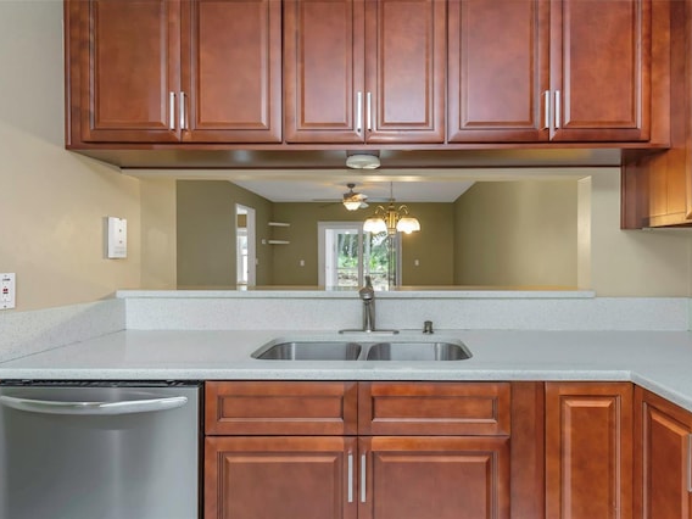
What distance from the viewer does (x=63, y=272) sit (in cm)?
161

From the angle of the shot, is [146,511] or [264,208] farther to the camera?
[264,208]

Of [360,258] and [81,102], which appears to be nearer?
[81,102]

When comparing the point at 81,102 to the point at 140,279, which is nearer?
the point at 81,102

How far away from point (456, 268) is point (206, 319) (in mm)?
6790

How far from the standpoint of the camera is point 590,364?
1269mm

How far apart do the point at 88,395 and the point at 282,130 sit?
3.40ft

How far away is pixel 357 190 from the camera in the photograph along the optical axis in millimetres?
6549

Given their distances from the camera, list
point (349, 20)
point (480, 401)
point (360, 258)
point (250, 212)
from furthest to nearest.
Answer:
point (360, 258)
point (250, 212)
point (349, 20)
point (480, 401)

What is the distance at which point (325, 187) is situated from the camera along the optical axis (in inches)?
266

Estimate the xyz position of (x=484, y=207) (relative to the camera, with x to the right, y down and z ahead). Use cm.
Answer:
(180, -67, 543)

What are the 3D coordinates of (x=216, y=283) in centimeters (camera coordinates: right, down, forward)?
(-148, 27, 490)

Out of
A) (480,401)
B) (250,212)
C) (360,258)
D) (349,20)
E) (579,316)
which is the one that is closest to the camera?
(480,401)

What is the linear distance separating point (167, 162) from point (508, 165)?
1.49 m

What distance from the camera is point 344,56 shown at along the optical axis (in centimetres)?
150

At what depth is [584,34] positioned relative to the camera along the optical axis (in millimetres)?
1435

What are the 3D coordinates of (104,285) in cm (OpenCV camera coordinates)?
(-103, 11, 185)

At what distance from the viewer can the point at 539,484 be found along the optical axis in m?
1.23

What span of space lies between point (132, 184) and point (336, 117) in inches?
43.1

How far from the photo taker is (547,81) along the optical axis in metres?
1.45

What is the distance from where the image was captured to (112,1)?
153 centimetres

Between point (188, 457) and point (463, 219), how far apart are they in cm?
658

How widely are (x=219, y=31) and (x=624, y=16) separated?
141 centimetres
